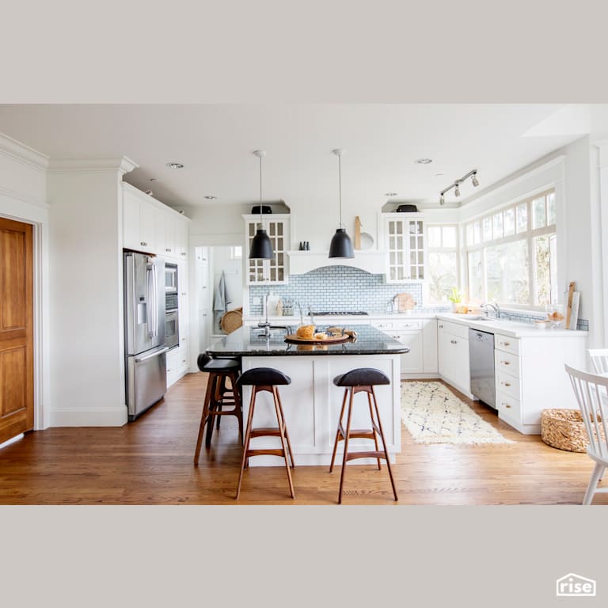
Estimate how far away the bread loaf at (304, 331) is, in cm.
317.2
